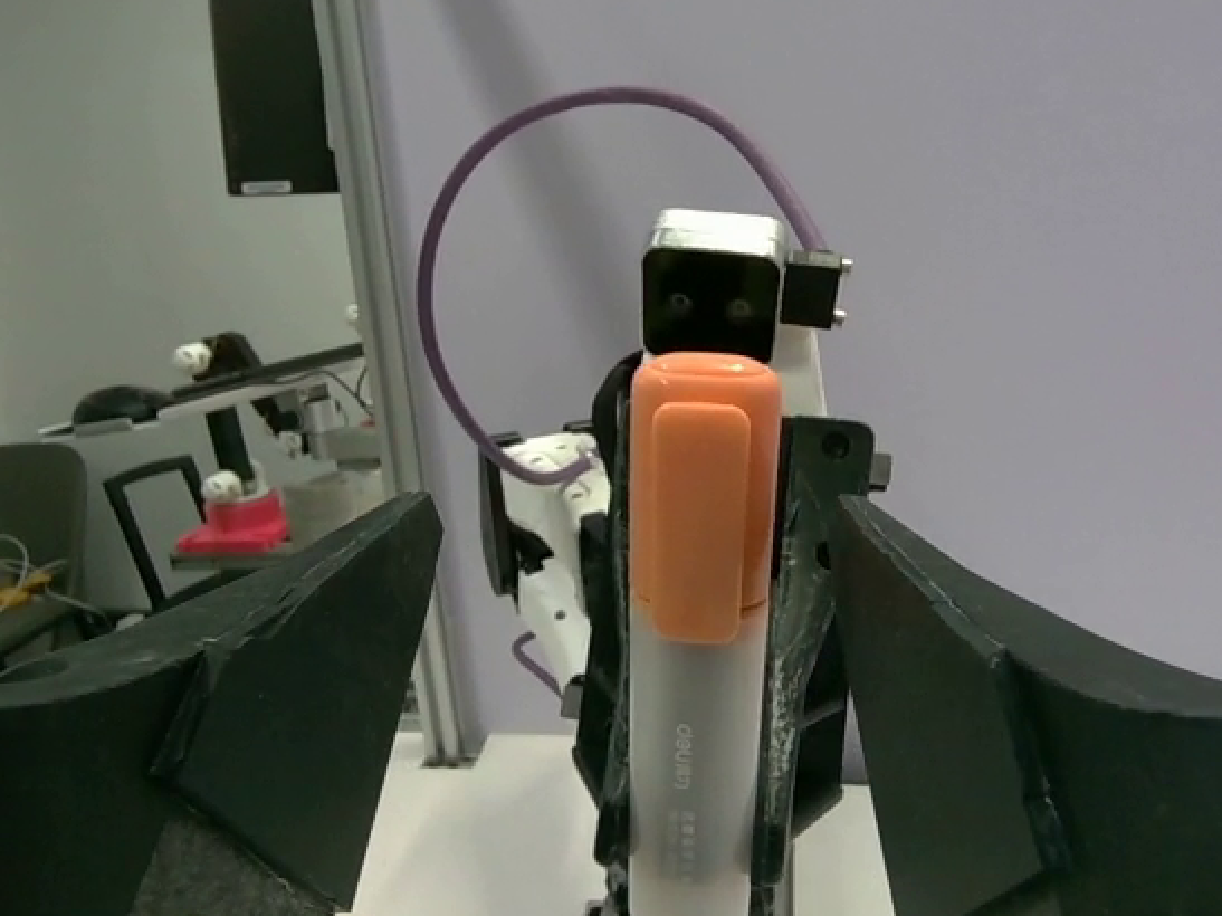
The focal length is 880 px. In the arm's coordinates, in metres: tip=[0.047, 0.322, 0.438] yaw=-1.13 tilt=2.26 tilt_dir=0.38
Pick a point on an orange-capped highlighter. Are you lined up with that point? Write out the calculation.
Orange-capped highlighter: at (704, 418)
Where the gripper would land, going straight down: (640, 674)
Error right in the picture ~ 0.013 m
Error up in the picture ~ -0.005 m (as if seen from straight overhead; perspective puts the point's pixel above the landing spot)
Picture right, in the arm's axes = (cos(yaw), sin(yaw)) = (cos(-1.13), sin(-1.13)) = (0.427, -0.904)
Picture up, in the arm's axes = (-sin(yaw), cos(yaw)) = (0.904, 0.427)
Move = error right * picture right + error up * picture up = 0.013 * (0.427, -0.904) + (-0.005) * (0.904, 0.427) = (0.001, -0.014) m
Target = tip + move = (0.047, 0.322) + (0.001, -0.014) = (0.048, 0.308) m
Length of the move = sqrt(0.001**2 + (-0.014)**2) = 0.014 m
Lined up (within 0.02 m)? 0.014 < 0.02, so yes
